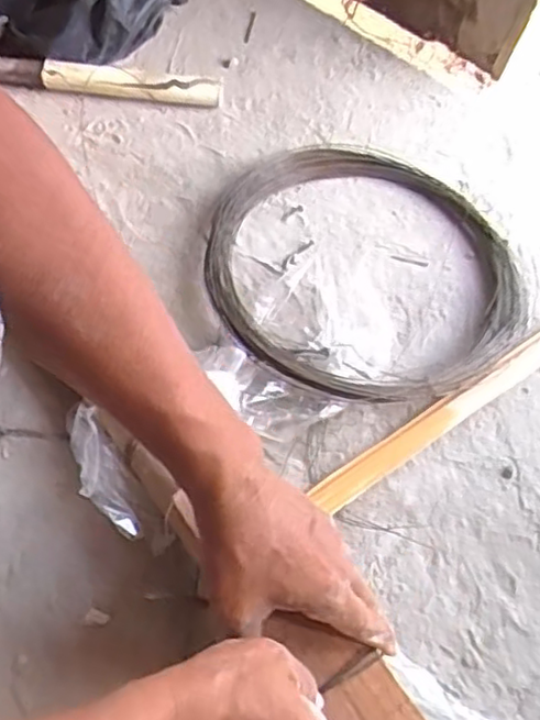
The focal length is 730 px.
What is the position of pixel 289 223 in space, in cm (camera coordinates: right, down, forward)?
(1.8, -13.3, 72.7)

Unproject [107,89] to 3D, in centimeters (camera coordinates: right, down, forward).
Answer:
(-17.1, -28.2, 76.6)

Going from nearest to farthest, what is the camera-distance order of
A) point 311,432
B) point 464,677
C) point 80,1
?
1. point 464,677
2. point 311,432
3. point 80,1

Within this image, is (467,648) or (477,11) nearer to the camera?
(467,648)

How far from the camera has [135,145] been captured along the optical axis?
772mm

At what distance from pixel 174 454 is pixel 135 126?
502 mm

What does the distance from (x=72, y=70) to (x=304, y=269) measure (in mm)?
331

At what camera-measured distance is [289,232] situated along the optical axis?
72.6 cm

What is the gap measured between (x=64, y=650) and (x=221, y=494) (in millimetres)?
238

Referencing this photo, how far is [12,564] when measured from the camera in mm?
560

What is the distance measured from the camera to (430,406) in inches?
24.71

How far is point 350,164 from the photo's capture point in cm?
74.7

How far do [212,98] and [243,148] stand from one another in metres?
0.067

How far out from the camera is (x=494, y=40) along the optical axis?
30.24 inches

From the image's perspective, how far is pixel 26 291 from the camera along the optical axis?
1.097ft

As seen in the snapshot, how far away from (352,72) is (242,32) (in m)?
0.134

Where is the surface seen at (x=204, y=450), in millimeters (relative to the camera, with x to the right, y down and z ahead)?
(-35, 48, 382)

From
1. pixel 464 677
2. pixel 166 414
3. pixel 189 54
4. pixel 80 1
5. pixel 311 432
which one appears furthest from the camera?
pixel 189 54

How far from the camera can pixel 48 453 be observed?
601mm

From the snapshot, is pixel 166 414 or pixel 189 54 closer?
pixel 166 414

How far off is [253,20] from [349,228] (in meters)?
0.292

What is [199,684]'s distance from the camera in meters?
0.355

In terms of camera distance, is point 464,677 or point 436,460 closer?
point 464,677
